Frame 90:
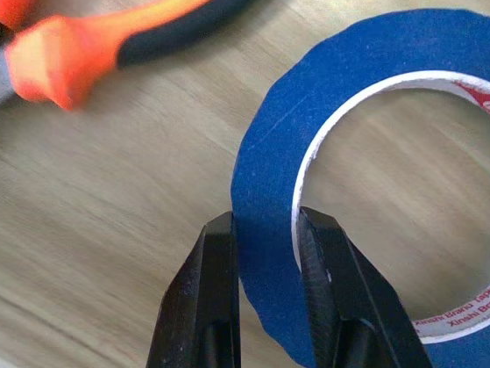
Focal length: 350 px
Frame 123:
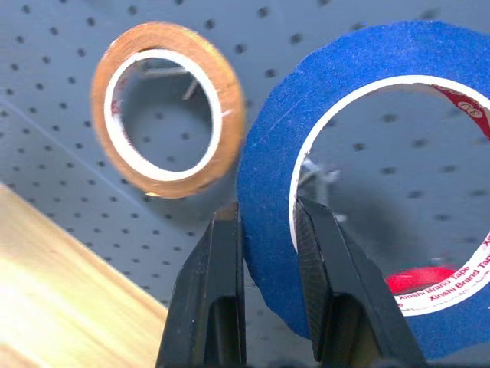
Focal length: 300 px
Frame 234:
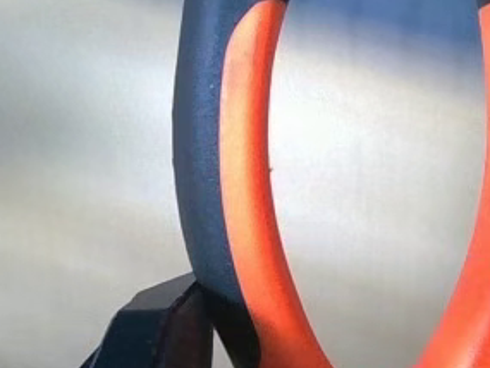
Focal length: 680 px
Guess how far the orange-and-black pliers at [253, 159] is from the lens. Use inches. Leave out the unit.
3.4
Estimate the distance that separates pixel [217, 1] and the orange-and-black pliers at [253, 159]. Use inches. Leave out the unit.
0.8
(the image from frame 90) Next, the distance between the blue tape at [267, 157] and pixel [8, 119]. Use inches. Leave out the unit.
3.0
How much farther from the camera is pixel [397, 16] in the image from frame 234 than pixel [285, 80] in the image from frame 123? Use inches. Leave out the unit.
7.4
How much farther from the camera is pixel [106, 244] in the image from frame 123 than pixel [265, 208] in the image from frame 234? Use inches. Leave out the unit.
8.5
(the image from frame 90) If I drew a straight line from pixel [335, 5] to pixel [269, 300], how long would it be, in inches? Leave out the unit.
3.7
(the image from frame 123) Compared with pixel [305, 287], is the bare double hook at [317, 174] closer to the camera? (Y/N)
N
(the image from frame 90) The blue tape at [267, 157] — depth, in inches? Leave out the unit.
3.8
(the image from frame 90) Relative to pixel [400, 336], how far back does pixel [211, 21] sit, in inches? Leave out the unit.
1.5
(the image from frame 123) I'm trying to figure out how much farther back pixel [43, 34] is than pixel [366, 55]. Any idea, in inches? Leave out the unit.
4.9
